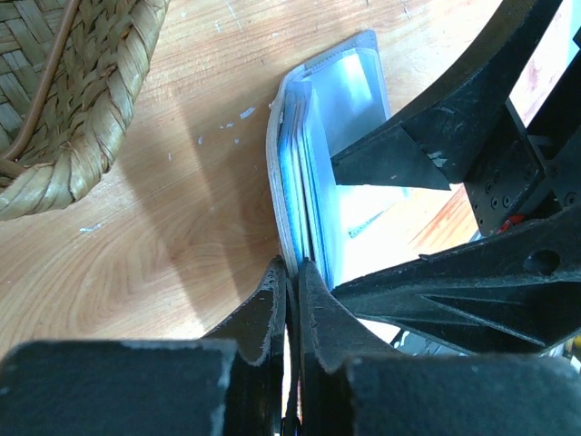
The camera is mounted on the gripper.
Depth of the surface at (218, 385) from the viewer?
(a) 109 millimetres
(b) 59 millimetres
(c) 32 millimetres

c

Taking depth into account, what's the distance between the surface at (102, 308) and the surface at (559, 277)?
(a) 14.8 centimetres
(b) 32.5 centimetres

a

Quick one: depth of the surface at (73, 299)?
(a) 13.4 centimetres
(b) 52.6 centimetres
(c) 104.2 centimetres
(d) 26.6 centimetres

a

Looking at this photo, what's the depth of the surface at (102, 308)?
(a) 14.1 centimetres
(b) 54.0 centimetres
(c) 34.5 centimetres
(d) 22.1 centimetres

a

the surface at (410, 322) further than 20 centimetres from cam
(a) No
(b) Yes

a

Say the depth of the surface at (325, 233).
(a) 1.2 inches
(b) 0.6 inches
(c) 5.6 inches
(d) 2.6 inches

c

